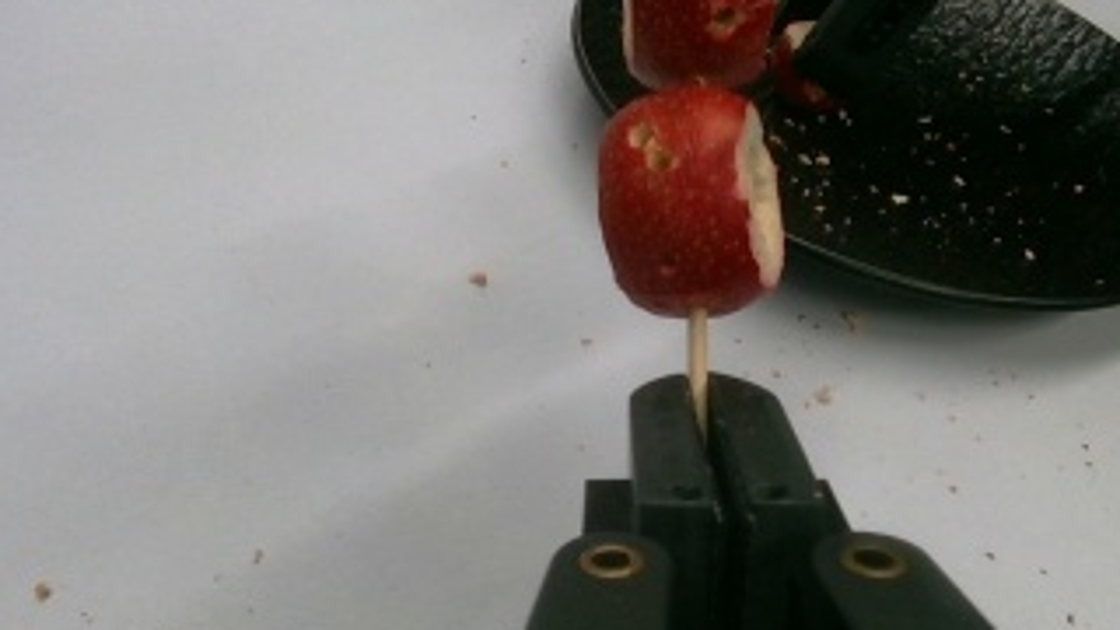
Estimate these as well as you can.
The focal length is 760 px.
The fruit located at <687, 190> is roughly 2.2 centimeters across.
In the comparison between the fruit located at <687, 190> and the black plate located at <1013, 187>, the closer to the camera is the fruit.
